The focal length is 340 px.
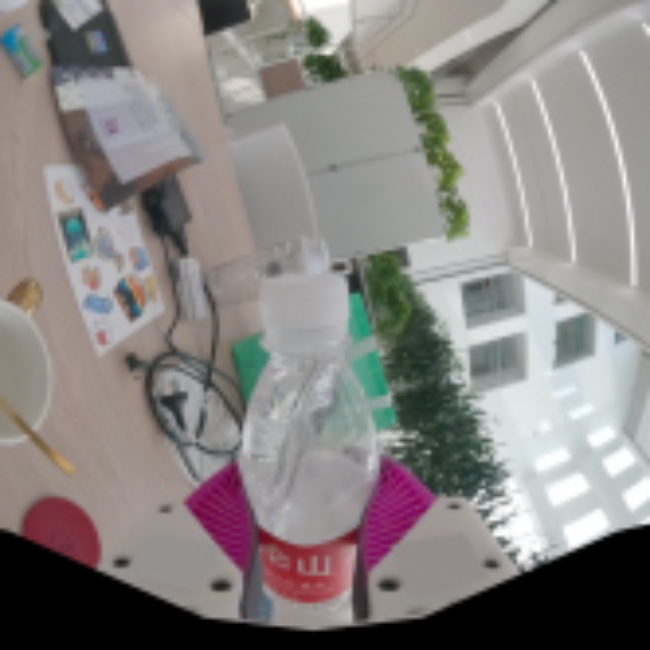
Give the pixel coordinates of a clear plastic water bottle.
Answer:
(299, 452)

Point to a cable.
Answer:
(182, 385)

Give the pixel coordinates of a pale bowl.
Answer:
[5, 366]

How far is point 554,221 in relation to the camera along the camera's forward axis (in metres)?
5.63

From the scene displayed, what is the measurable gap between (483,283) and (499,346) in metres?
1.40

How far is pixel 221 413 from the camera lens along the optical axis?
0.50 m

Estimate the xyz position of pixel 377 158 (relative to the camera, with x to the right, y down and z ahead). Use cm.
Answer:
(44.9, -138.6, 260.0)

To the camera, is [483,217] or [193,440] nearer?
[193,440]

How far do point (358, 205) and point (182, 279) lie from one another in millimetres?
2518

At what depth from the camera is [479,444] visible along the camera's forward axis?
274.6 cm

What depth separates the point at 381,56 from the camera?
15.620ft

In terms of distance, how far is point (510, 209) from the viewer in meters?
6.61

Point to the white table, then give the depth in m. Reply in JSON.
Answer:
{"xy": [209, 256], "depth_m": 0.600}

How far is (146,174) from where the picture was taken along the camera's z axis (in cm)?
35.4

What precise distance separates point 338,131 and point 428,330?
3.01m

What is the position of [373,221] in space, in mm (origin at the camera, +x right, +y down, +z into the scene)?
(417, -875, 2783)

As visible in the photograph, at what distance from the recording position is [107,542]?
0.21 m

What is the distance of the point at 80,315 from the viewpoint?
270 mm

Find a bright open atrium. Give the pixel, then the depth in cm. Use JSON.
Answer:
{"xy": [601, 236], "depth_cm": 422.0}

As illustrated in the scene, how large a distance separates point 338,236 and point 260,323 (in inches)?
86.49

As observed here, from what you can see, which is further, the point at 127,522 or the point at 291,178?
the point at 291,178

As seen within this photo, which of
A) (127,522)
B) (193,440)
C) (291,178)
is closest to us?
(127,522)
